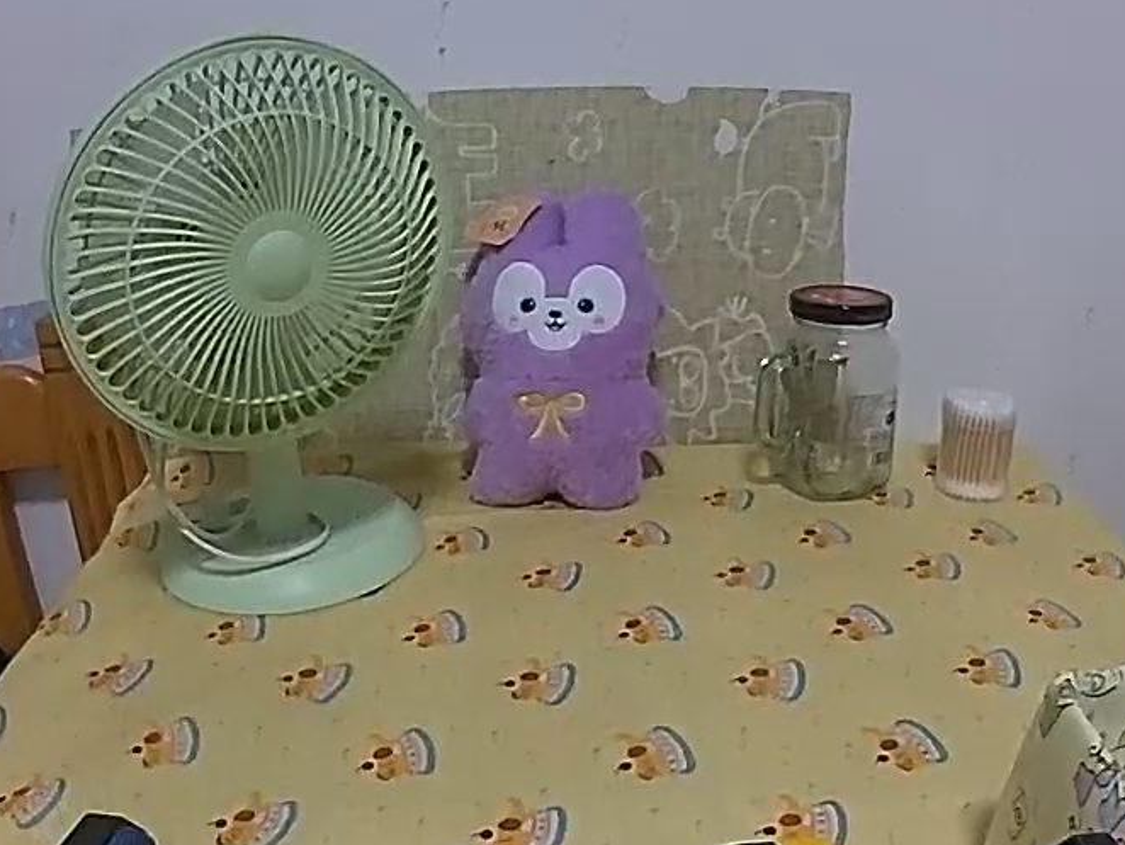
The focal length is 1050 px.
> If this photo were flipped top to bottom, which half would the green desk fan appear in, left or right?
left
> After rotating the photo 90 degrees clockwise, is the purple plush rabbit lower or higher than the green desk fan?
lower
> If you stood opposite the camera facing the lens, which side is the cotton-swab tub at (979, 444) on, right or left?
left
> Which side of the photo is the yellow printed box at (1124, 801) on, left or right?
right
